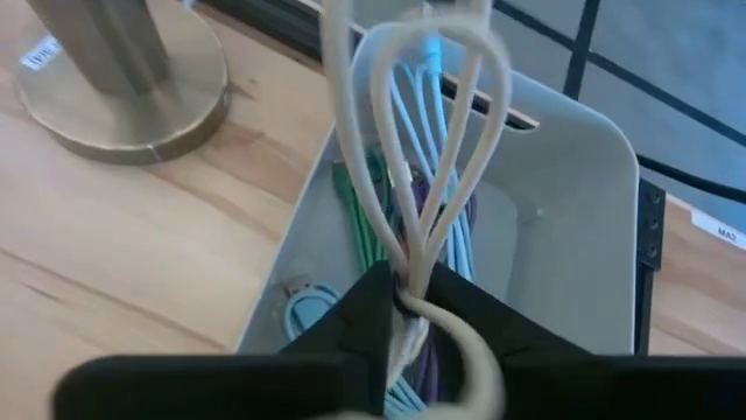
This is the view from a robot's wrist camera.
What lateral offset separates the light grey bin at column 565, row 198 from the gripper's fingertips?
My estimate is 0.094m to the right.

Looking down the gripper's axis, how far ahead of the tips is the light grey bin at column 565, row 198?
The light grey bin at column 565, row 198 is 0.099m ahead.

